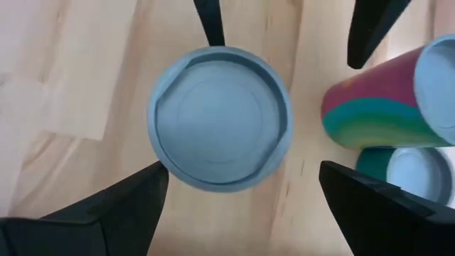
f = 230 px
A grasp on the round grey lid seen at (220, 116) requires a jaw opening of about 6.4 cm.
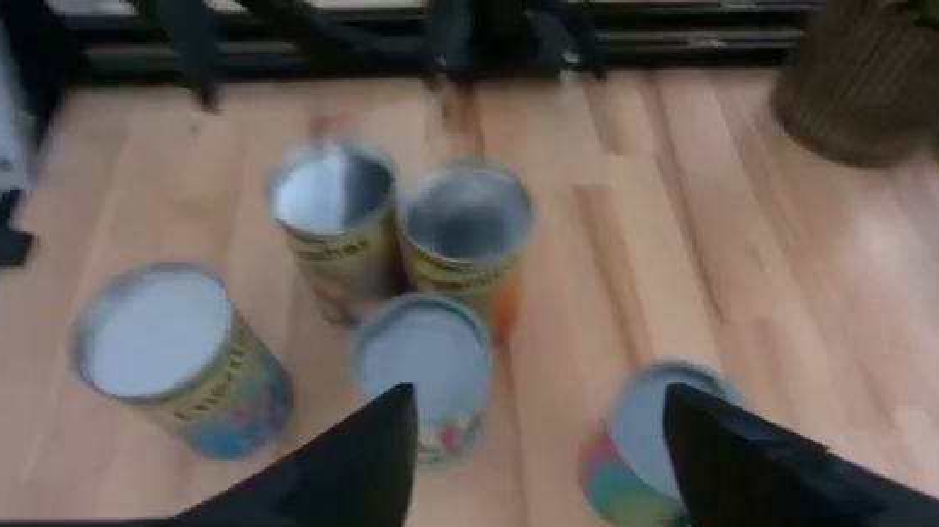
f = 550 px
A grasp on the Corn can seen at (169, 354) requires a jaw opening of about 6.2 cm.
